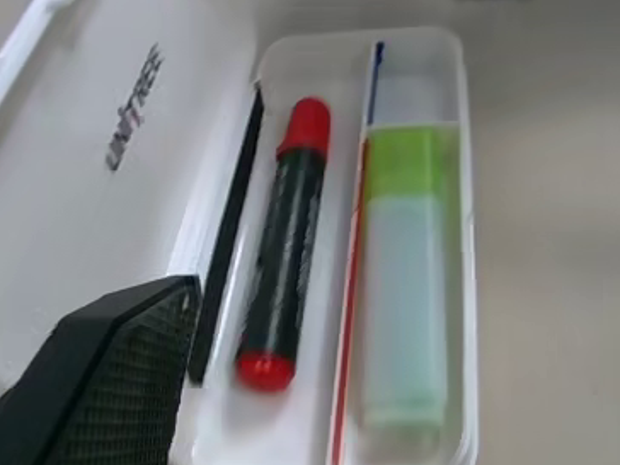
How far from the camera would you say the spot at pixel (128, 419) is (cm)? Roughly is fine.
Answer:
8
Give me the range from the camera to the spot at pixel (387, 401). (in cm) Roughly is fine.
Answer:
17
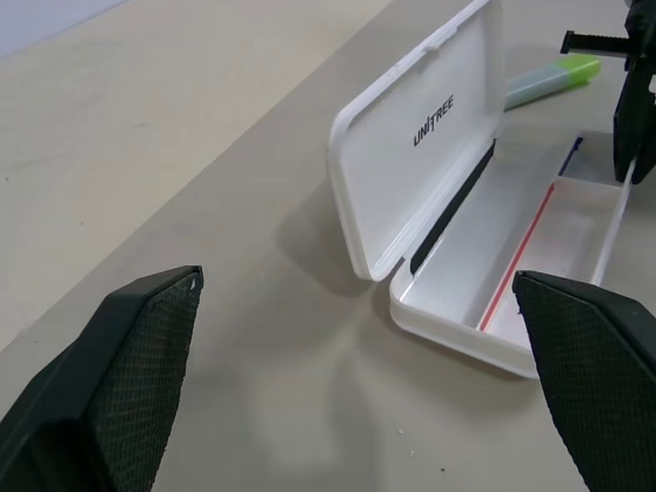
How far from the camera would you say the spot at pixel (51, 430) is (cm)? Roughly is fine.
Answer:
6
Give me the range from the camera to the spot at pixel (481, 298). (in cm) Roughly is fine.
Answer:
23
